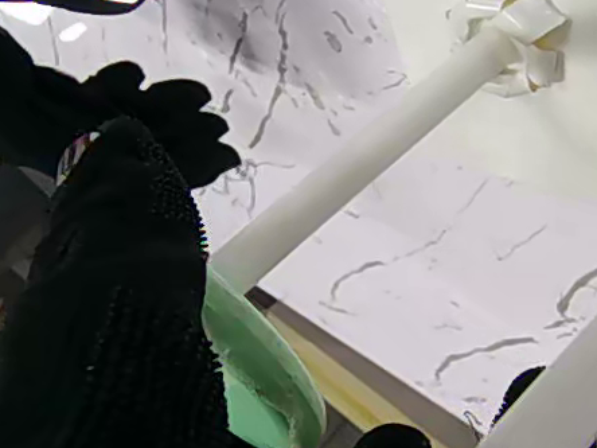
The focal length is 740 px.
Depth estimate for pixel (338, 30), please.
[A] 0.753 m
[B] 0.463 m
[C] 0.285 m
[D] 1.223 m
C
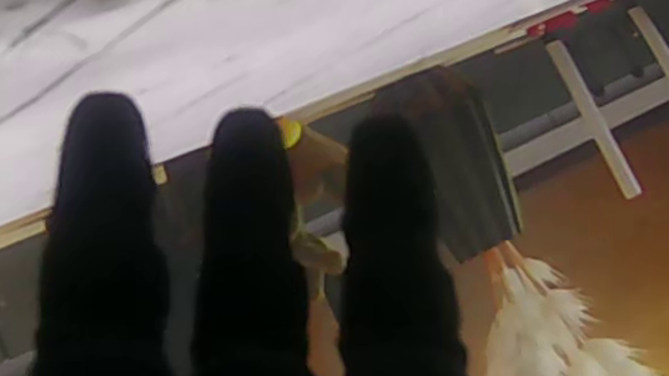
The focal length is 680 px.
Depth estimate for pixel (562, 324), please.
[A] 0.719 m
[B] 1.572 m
A
